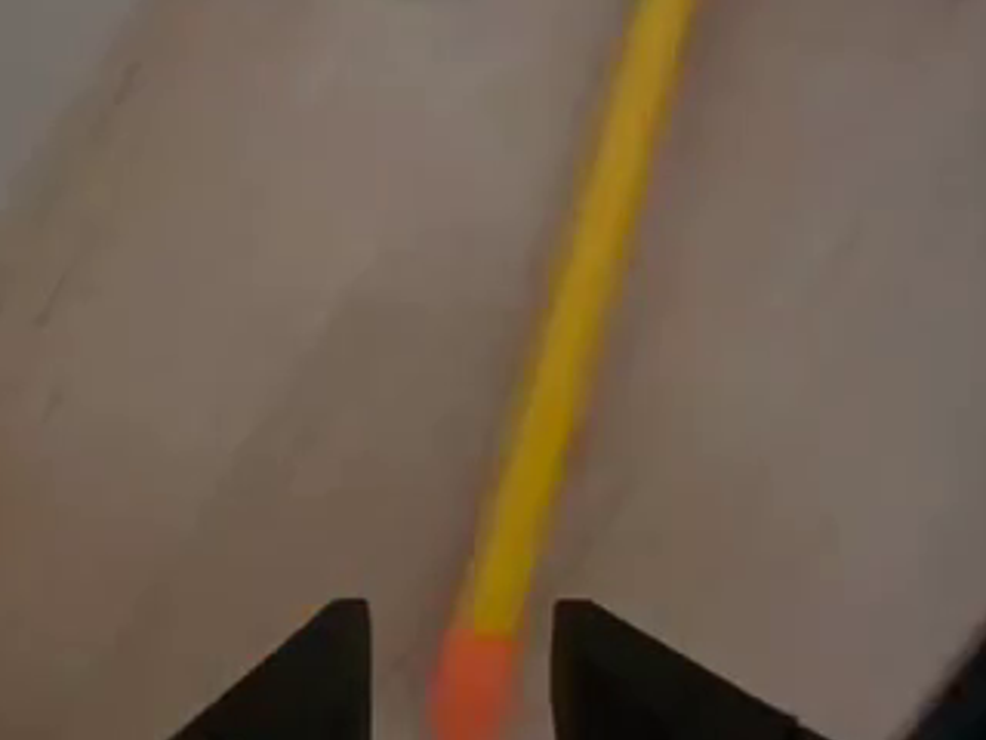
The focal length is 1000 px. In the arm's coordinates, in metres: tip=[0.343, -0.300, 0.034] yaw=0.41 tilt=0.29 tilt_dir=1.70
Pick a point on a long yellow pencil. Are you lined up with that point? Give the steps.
Long yellow pencil: pixel (482, 642)
Where the gripper would land: (429, 584)
Gap right in the picture ≈ 0.008 m
Gap up in the picture ≈ -0.008 m
Picture right, in the arm's axes = (cos(yaw), sin(yaw)) = (cos(0.41), sin(0.41)) = (0.917, 0.399)
Picture up, in the arm's axes = (-sin(yaw), cos(yaw)) = (-0.399, 0.917)
Move = gap right × picture right + gap up × picture up = 0.008 × (0.917, 0.399) + (-0.008) × (-0.399, 0.917) = (0.011, -0.004) m
Target = tip + move = (0.343, -0.300) + (0.011, -0.004) = (0.354, -0.304) m
Distance to move = √(0.011² + (-0.004)²) = 0.012 m
Lined up (within 0.02 m)? 0.012 < 0.02, so yes
